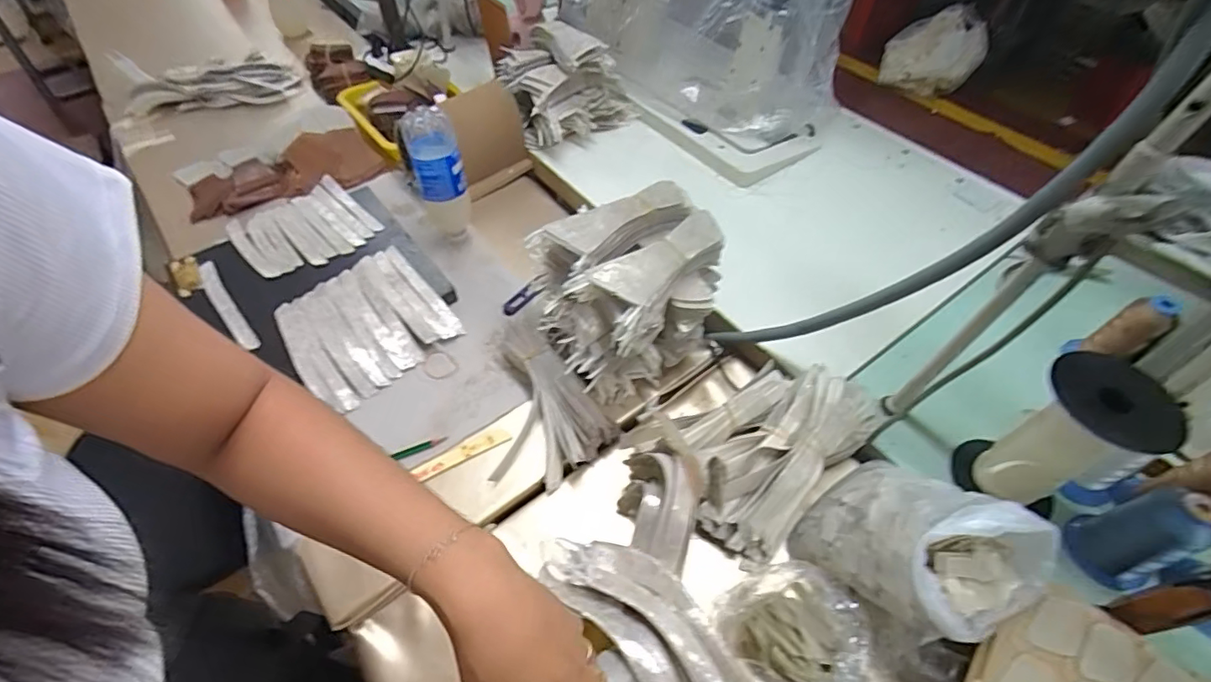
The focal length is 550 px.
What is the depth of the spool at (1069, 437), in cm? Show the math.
Endpoints: (952, 477), (1174, 397)
Physical size ≈ 22.0 cm
Size in pixels = √((1174 - 952)² + (477 - 397)²) = 236 px
Depth = focal length · physical size / size in pixels = 550 · 22.0 / 236 = 51.3 cm
